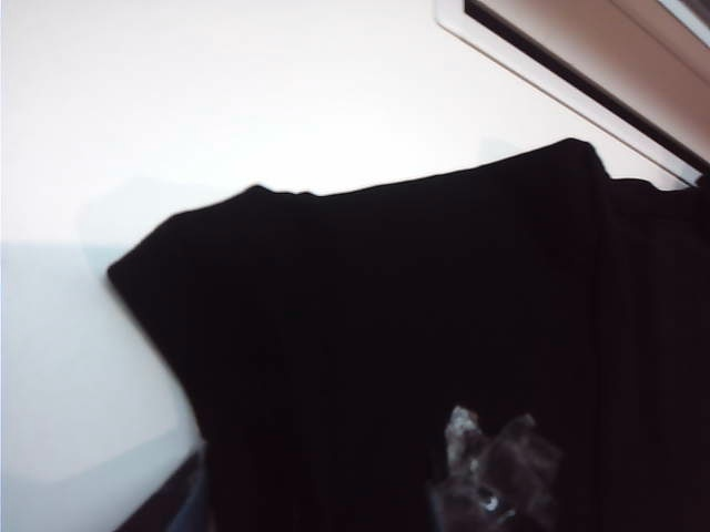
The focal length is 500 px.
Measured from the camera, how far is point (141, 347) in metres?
0.110

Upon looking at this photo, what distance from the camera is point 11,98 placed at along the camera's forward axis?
0.107 m

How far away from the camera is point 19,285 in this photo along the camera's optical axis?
10.0 centimetres

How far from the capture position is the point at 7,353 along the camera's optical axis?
3.78 inches

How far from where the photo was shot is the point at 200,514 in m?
0.090

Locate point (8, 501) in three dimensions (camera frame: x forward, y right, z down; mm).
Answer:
(91, -64, 42)

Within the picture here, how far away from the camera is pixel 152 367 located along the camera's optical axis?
110mm

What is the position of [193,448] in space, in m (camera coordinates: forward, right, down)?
(0.111, -0.037, 0.040)

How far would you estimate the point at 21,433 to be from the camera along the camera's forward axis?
94 millimetres

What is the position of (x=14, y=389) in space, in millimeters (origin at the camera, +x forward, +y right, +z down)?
(95, -66, 23)

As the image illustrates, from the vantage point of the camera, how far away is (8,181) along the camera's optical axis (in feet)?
0.338

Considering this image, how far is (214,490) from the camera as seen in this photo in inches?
4.29
